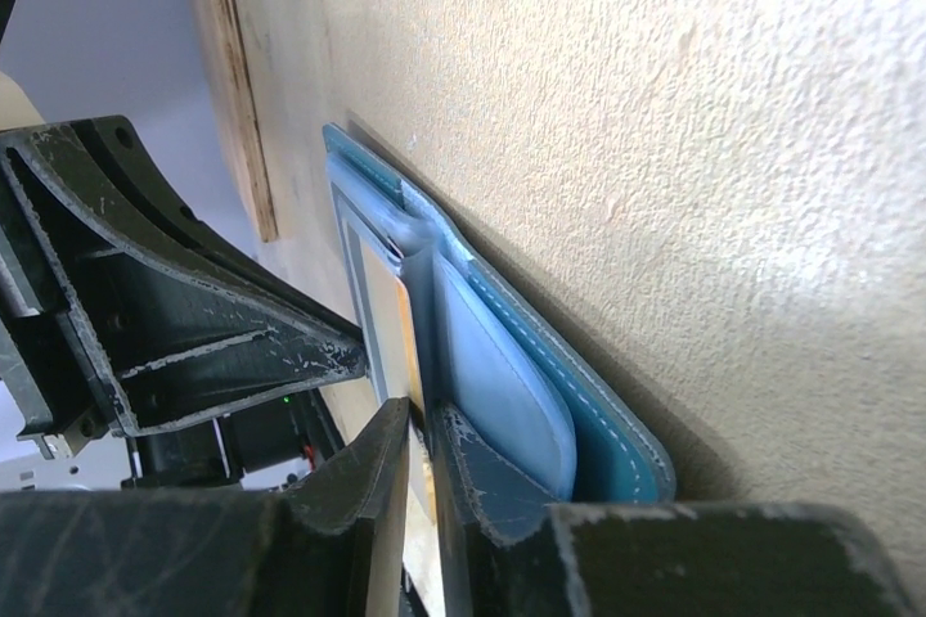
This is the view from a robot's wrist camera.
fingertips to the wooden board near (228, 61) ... 12.5 in
